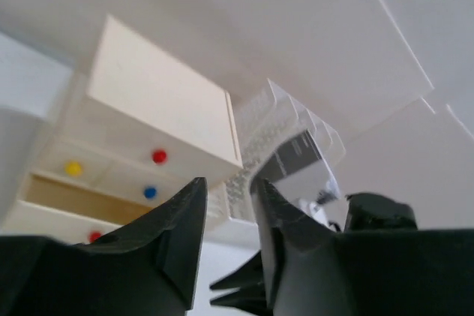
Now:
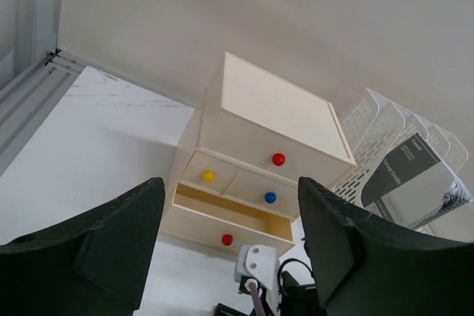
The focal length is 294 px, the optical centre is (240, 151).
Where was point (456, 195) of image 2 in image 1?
[328, 193]
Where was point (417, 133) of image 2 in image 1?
[306, 130]
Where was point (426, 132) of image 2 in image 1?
[314, 128]
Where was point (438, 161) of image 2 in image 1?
[319, 158]
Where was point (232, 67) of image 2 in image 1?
[113, 38]
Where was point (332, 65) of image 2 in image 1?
[238, 48]
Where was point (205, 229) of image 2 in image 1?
[67, 226]
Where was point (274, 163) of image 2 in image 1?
[153, 159]
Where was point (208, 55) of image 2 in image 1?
[95, 8]
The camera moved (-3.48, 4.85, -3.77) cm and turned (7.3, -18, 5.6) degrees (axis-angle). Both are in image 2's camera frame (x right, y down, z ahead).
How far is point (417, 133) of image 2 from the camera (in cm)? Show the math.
Same point in image 1: (306, 130)
Lens distortion: small
Corrected for the turn = (306, 130) rotated by (-7.3, 18, -5.6) degrees = (413, 155)
Shift in y = 155 - 133 = 22 px
Pixels from centre = 155 - 151 = 4 px
Depth = (focal length * move down - pixels from centre * move ahead) / shift = (294 * 4.85 - 4 * (-3.77)) / 22 = (1425.9 - (-15.08)) / 22 = 1440.98 / 22 = 65.5 cm
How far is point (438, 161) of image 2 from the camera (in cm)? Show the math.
Same point in image 1: (319, 158)
Lens distortion: small
Corrected for the turn = (319, 158) rotated by (-7.3, 18, -5.6) degrees = (435, 186)
Shift in y = 186 - 161 = 25 px
Pixels from centre = 186 - 151 = 35 px
Depth = (focal length * move down - pixels from centre * move ahead) / shift = (294 * 4.85 - 35 * (-3.77)) / 25 = (1425.9 - (-131.95)) / 25 = 1557.85 / 25 = 62.3 cm
